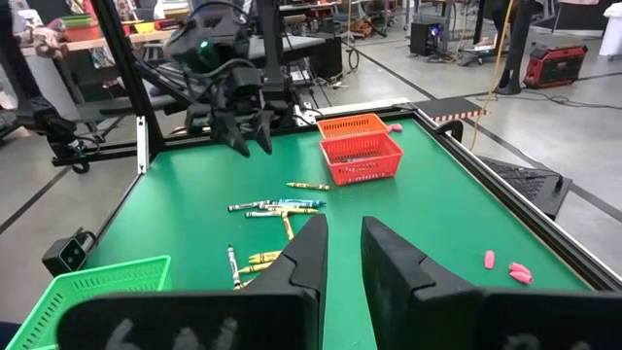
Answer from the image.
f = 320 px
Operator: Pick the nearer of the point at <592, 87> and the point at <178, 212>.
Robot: point at <178, 212>
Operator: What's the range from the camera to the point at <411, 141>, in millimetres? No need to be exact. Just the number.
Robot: 786
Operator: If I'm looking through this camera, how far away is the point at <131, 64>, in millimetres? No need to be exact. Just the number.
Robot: 743
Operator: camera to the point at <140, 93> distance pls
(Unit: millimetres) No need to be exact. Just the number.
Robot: 775
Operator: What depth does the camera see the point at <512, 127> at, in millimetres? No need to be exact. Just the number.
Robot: 2656
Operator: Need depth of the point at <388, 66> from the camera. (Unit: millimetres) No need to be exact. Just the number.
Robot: 4264
